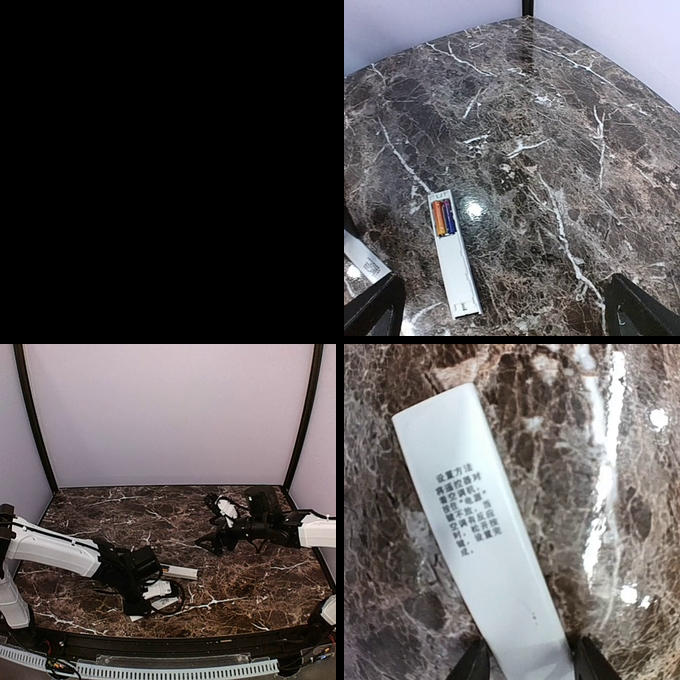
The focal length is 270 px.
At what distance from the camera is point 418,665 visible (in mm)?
98

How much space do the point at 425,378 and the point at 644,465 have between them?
0.08 m

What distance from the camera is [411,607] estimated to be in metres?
0.09

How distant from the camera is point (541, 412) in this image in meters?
0.08

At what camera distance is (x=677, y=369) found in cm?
7.6

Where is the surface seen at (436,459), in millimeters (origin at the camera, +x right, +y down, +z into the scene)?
(-23, -16, 78)

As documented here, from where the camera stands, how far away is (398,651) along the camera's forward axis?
97 millimetres

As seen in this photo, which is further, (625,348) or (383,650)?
(383,650)

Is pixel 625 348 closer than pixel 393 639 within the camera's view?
Yes

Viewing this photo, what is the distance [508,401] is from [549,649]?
8.9 centimetres

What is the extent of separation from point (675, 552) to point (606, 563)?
0.03 m

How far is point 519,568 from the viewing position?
0.09 m

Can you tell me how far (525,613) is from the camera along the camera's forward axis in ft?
0.29

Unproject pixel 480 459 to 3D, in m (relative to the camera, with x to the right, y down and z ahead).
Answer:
(-0.010, -0.016, 0.078)

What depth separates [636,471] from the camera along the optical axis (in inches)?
3.29

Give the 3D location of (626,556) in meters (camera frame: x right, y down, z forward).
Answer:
(0.041, 0.016, 0.089)

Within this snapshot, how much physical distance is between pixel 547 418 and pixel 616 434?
0.02 metres

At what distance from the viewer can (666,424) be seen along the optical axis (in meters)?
0.08

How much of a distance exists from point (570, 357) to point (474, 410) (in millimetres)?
37
